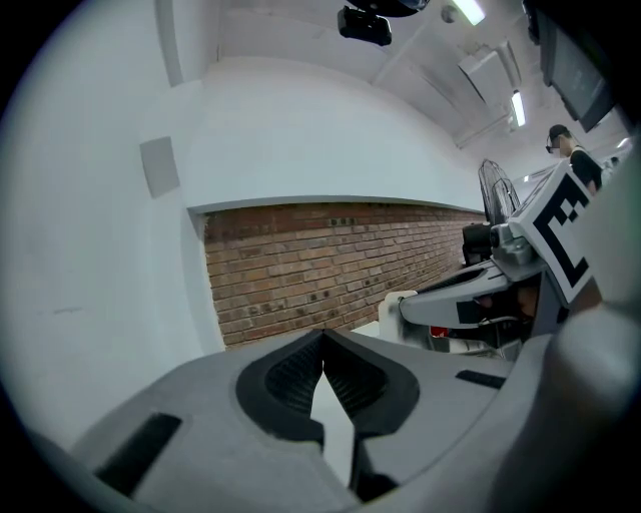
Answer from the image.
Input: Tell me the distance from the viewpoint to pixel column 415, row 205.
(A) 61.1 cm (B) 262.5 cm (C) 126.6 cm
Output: C
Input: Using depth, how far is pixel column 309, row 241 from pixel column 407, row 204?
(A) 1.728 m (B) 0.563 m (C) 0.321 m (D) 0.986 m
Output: D
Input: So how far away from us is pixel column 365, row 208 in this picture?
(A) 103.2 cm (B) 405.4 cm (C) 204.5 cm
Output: A
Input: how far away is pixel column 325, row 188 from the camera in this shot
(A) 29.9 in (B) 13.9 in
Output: A
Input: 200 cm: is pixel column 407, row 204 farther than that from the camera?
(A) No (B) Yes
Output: A
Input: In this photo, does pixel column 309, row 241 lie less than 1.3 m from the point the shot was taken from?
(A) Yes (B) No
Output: A
